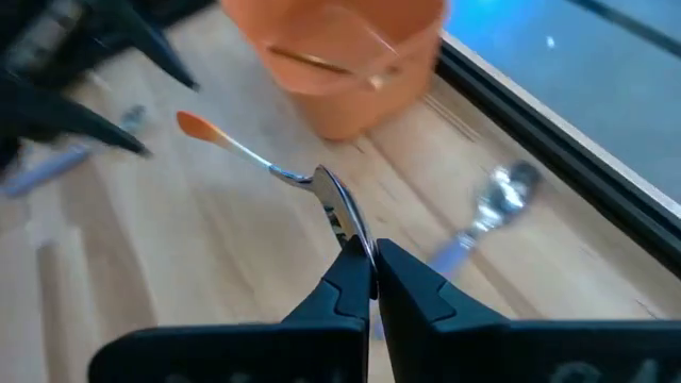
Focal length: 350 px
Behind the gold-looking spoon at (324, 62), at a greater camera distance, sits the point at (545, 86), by 104 cm.
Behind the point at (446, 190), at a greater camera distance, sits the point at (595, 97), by 105 cm.
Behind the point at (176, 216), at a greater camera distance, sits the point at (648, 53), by 107 cm.
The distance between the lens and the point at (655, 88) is 129 cm.
